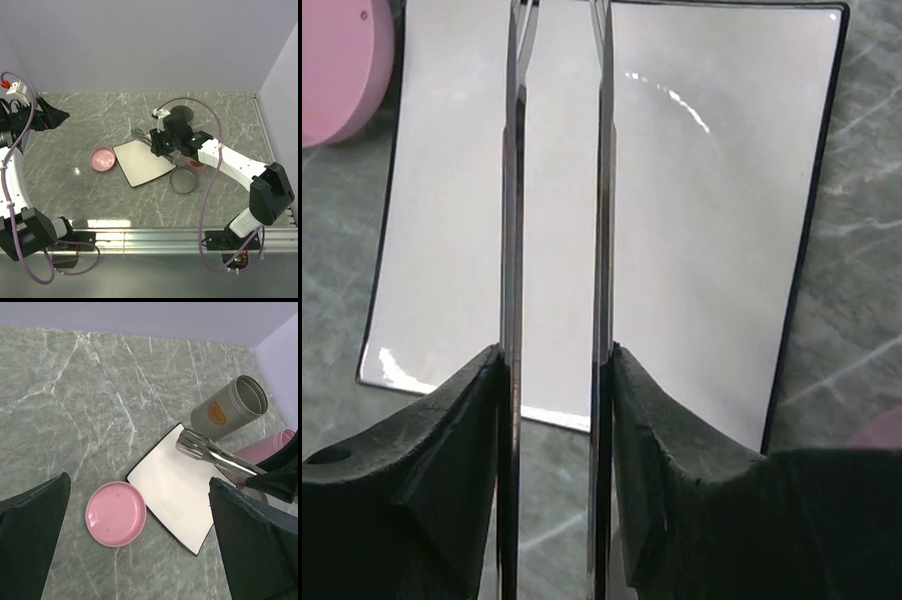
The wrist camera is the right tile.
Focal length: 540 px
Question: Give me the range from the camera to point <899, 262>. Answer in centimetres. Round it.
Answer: 26

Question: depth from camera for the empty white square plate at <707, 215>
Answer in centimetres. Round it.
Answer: 26

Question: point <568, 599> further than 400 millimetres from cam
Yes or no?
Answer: no

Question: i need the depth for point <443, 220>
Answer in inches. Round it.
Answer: 11

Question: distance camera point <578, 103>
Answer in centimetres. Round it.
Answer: 27

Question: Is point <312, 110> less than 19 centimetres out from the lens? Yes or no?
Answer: no

